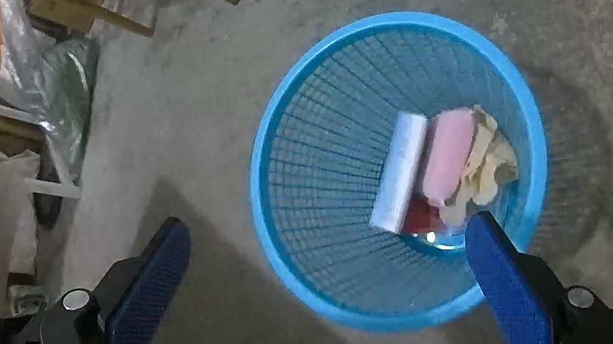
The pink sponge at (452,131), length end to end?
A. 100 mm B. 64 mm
A.
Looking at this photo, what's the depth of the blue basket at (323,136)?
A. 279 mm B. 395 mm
B.
